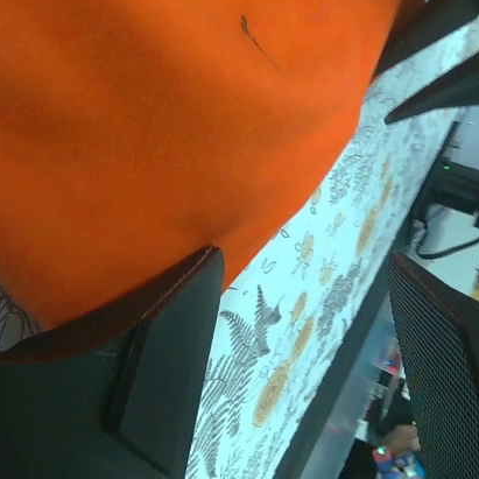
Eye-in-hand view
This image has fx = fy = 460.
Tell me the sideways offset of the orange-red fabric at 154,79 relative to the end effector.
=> I need to move sideways to line up with the orange-red fabric at 154,79, and the move is 2.8 centimeters to the left.
